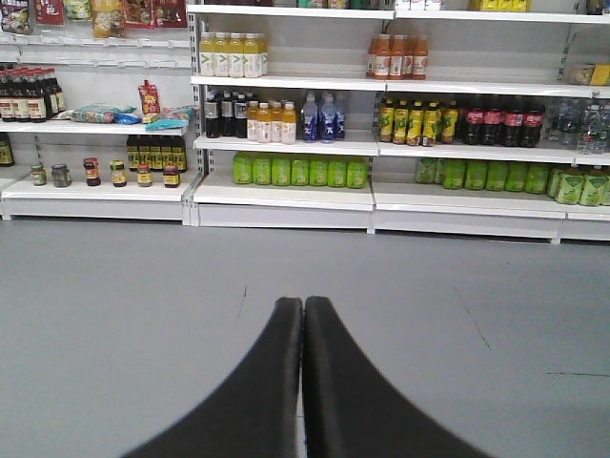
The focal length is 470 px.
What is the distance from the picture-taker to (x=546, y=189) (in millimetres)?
2443

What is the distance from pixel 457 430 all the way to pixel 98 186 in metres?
2.00

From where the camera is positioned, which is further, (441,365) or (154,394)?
(441,365)

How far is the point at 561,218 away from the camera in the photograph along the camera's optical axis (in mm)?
2255

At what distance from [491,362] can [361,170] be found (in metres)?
1.18

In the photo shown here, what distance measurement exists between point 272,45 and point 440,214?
1.19m

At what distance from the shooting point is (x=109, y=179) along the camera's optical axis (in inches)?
99.11

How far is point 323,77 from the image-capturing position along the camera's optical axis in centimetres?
230.1

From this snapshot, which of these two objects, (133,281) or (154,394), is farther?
(133,281)

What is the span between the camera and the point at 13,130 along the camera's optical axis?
2266 mm

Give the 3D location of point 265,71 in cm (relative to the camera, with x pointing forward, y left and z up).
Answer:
(229.4, 17.2, 69.4)

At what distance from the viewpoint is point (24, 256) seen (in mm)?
2064

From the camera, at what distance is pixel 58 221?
2.39m

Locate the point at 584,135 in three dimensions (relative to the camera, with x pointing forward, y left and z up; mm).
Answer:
(2236, -1342, 372)

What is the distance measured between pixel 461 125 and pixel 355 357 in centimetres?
244.6

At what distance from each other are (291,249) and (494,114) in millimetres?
1164

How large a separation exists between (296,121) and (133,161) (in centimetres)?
91.2

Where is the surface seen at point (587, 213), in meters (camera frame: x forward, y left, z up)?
(2.256, -1.367, 0.002)

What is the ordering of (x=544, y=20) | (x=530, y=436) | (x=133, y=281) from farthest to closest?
(x=544, y=20)
(x=133, y=281)
(x=530, y=436)

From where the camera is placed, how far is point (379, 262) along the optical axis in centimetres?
209.1

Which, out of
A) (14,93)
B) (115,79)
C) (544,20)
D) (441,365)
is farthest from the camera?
(115,79)

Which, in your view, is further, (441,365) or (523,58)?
(523,58)

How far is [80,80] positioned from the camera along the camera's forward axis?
2540 mm
